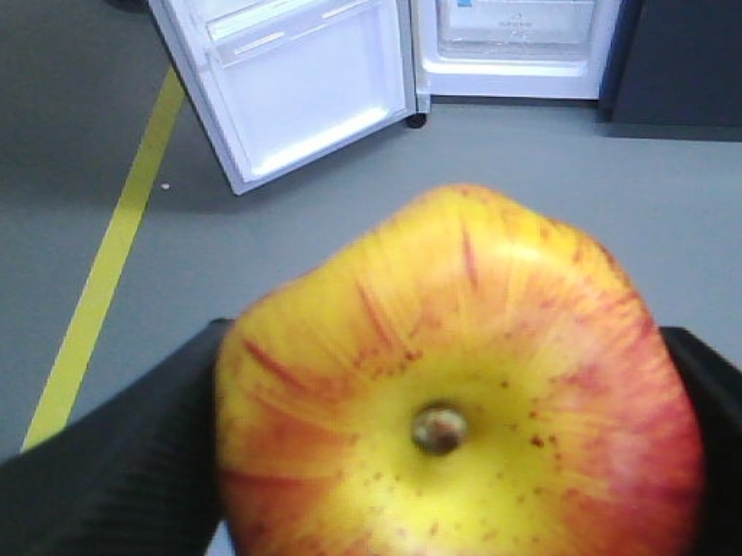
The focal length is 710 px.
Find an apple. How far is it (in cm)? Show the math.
Position in the image: (459, 396)
Edge pixels: (215, 375), (677, 375)
Size in the image = 677 − 215 = 462 px
Actual size ≈ 6.3 cm
Depth = focal length × actual size / size in the image = 710 × 6.3 / 462 = 9.7 cm
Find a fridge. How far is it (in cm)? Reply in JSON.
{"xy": [321, 2], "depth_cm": 102.3}
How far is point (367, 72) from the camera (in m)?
1.249
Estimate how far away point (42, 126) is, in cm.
145.2
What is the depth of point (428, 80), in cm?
140.1
